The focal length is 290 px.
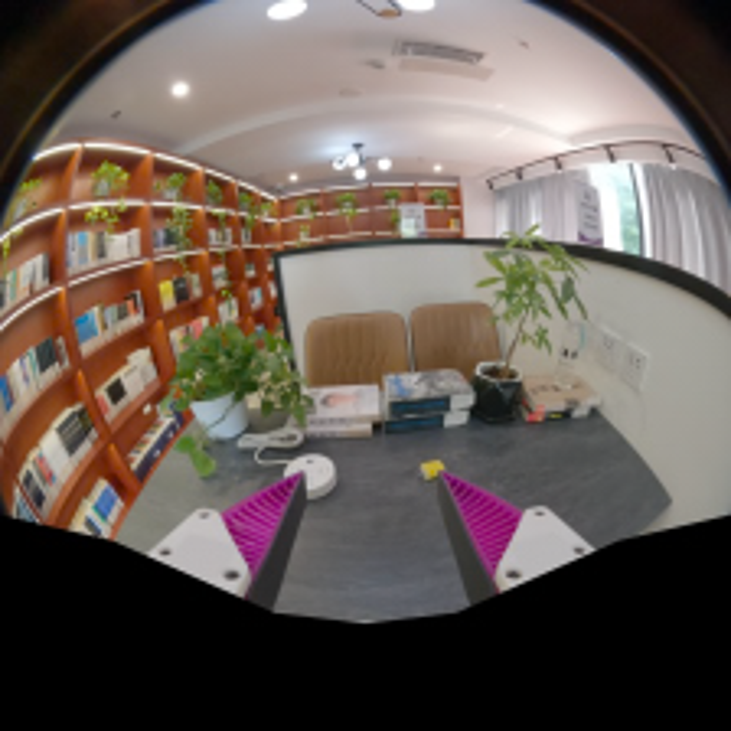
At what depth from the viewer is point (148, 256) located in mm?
1430

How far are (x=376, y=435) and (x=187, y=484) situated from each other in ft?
1.526

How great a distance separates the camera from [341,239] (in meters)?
4.566

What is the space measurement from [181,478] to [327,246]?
1.398m

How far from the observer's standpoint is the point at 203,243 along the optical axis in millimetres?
2156

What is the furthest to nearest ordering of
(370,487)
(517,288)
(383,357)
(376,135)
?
(376,135) → (383,357) → (517,288) → (370,487)

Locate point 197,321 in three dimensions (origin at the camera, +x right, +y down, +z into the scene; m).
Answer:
(-1.561, -0.399, 2.292)

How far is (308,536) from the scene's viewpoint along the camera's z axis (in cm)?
40.8

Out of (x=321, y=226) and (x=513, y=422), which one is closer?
(x=513, y=422)

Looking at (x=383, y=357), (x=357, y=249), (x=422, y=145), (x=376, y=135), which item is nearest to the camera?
(x=383, y=357)

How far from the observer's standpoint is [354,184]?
414.3 cm

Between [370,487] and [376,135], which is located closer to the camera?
[370,487]

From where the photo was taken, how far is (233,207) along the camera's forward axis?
2.711 metres

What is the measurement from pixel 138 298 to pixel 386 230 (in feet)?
13.334

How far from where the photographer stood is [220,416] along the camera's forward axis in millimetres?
624

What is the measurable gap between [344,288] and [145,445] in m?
1.760

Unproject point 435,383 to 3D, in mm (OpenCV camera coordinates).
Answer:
(171, 46, 688)

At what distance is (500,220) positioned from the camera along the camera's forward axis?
3.977 metres

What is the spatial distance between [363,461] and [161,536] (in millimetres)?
470

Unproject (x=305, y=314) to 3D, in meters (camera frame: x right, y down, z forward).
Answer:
(-0.366, -0.298, 1.669)

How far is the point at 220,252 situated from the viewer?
8.697 ft

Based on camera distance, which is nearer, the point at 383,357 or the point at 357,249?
the point at 383,357

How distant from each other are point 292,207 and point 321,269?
366.6cm
